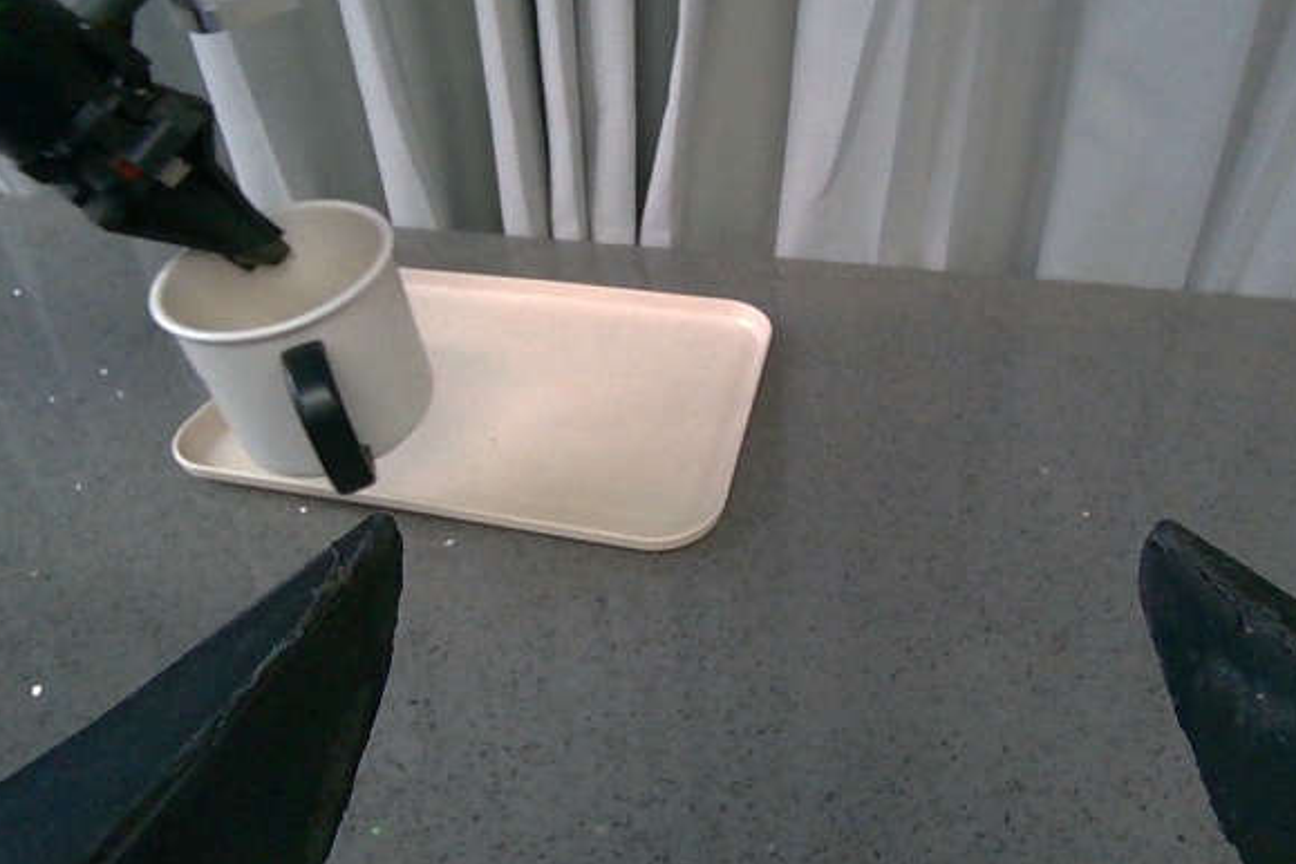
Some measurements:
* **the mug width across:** 89 mm.
